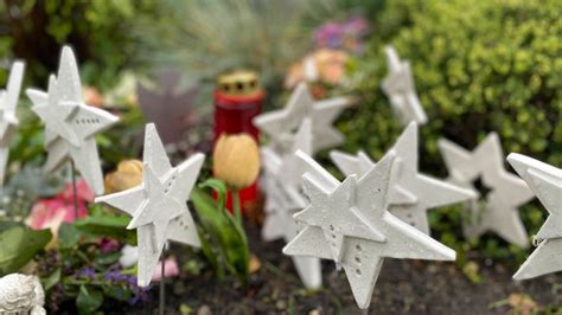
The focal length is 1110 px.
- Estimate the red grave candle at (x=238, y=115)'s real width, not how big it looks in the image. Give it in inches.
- ~2.4 in
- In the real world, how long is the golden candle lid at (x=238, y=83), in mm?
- ~55 mm
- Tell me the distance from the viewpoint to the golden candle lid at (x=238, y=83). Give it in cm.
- ~147.6 cm
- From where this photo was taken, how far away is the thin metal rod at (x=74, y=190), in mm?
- ~1292 mm
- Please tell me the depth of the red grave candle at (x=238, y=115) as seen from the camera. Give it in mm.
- ~1497 mm
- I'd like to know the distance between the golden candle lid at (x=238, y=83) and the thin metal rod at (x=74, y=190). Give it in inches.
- ~11.6 in
